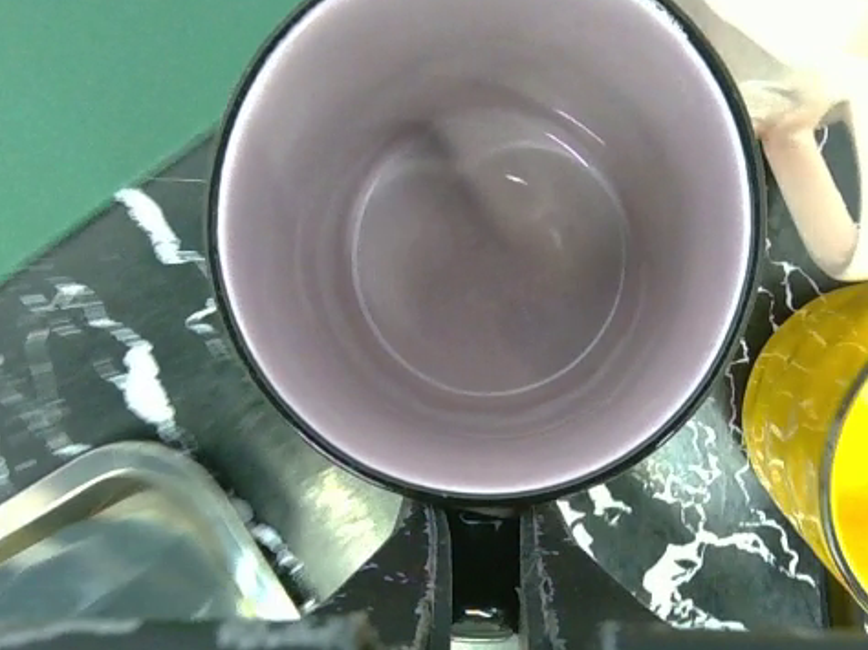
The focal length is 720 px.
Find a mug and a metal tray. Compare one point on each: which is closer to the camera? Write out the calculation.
Mug: pixel (484, 259), depth ~ 13.7 cm
Metal tray: pixel (130, 533), depth ~ 24.5 cm
Depths: 13.7 < 24.5
Closer: mug
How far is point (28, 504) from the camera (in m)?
0.25
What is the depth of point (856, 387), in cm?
15.1
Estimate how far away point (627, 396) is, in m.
0.12
